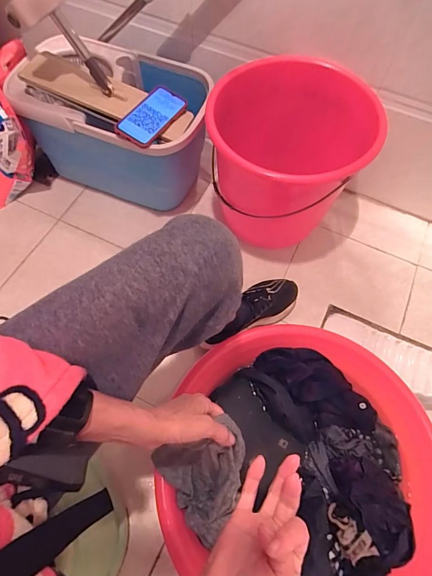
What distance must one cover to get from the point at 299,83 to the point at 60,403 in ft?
2.627

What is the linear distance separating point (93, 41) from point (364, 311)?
0.963 m

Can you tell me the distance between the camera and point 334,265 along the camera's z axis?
0.923 metres

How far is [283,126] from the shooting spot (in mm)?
850

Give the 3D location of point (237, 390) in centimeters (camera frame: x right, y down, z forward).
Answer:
(4.2, 20.3, 68.6)

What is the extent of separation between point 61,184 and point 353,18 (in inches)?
32.90

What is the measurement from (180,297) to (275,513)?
244mm

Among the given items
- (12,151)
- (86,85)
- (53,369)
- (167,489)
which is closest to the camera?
(53,369)

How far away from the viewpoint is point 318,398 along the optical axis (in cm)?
65.0

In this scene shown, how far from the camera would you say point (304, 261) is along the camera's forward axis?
36.35 inches

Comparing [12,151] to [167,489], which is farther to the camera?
[12,151]

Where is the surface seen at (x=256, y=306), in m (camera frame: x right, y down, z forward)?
(0.089, 0.040, 0.752)

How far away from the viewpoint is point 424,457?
0.602m

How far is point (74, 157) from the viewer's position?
34.96 inches

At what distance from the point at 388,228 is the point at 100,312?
91.0 centimetres

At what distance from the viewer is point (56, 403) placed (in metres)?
0.299

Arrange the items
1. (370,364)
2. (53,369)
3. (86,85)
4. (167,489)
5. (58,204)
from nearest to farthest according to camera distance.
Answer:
(53,369), (167,489), (370,364), (86,85), (58,204)

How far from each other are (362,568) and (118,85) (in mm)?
1023

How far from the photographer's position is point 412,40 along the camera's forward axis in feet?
2.224

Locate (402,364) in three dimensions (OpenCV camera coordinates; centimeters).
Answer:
(44.4, 18.3, 82.5)

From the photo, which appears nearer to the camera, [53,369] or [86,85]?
[53,369]

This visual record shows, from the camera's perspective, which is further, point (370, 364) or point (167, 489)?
point (370, 364)

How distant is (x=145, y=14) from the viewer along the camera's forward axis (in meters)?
0.843
